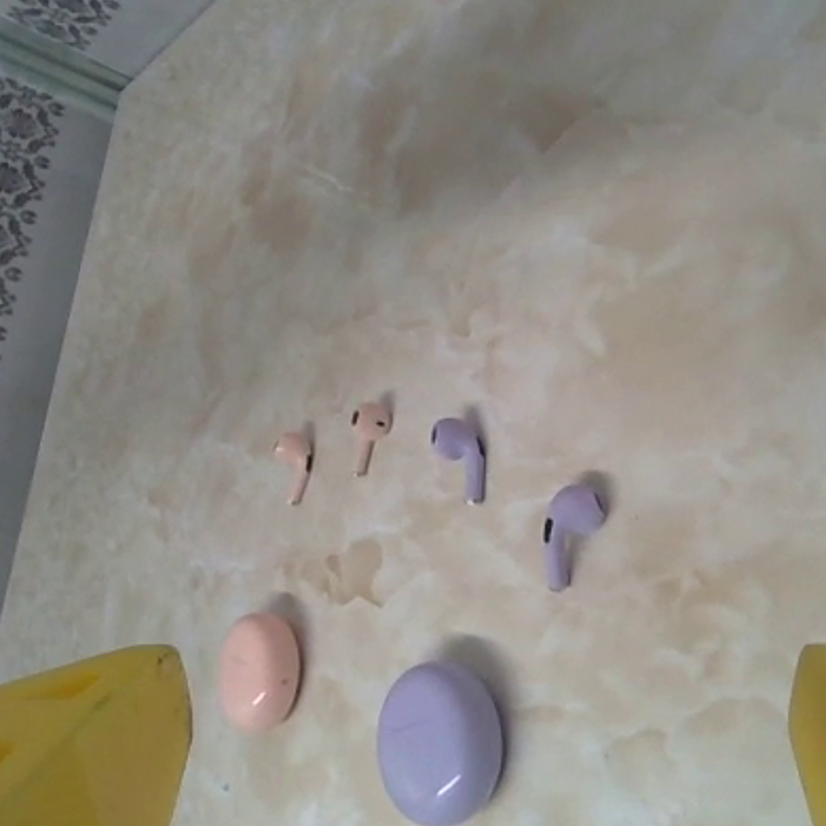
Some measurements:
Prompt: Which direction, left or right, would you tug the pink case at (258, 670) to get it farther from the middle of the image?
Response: Left

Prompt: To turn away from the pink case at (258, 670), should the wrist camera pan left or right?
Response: Right

